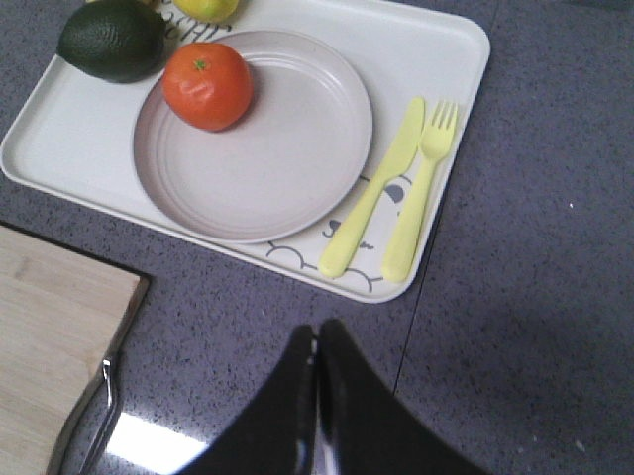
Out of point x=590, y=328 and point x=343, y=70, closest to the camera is point x=590, y=328.
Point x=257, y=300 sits 15 inches from the camera.
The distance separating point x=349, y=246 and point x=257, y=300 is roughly 3 inches.
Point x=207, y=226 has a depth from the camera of 16 inches.
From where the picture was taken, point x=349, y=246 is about 15 inches away.
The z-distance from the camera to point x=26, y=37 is 19 inches.
